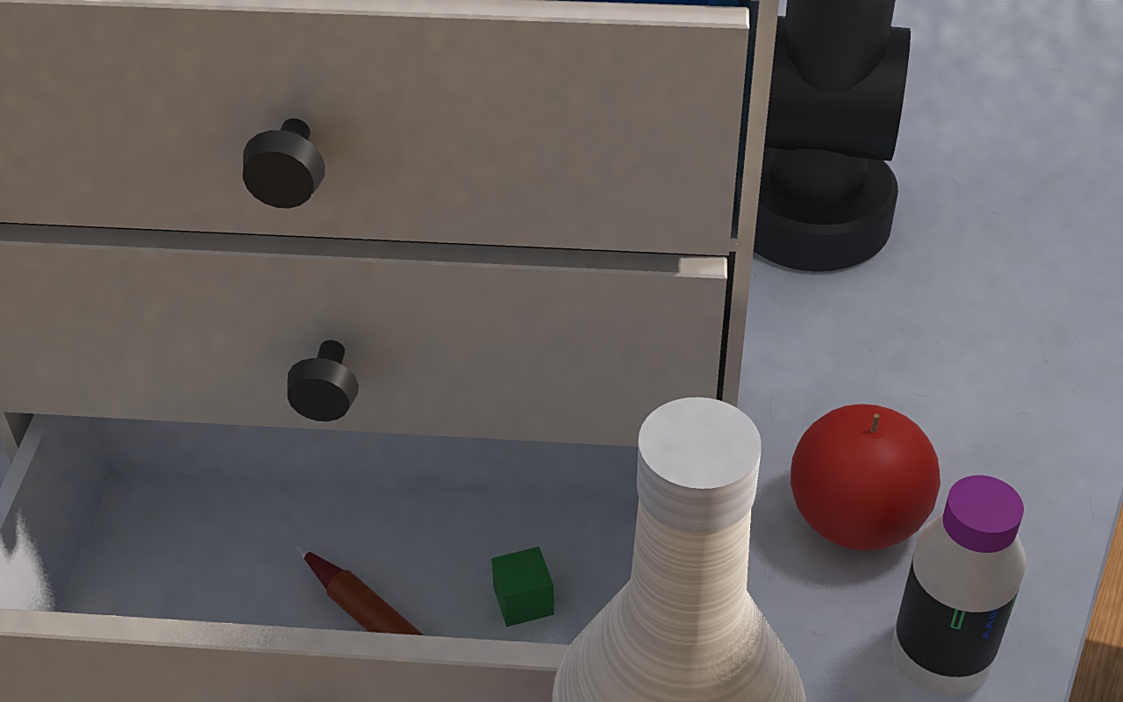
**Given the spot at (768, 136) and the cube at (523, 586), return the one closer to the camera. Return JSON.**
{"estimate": "cube at (523, 586)"}

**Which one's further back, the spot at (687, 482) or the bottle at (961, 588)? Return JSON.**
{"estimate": "bottle at (961, 588)"}

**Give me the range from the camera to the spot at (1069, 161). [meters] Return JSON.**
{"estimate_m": 0.932}

